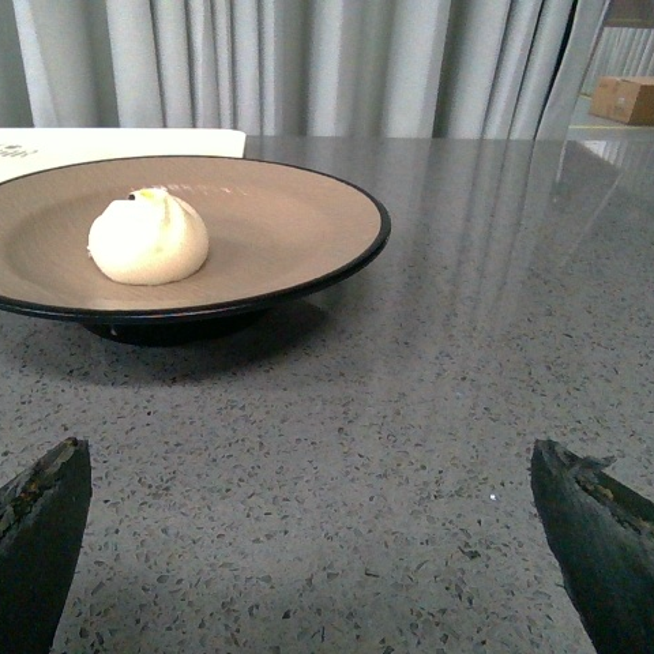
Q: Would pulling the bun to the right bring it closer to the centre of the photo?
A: yes
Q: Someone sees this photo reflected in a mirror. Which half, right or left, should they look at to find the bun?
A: right
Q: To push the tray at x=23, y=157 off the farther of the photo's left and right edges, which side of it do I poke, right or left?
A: left
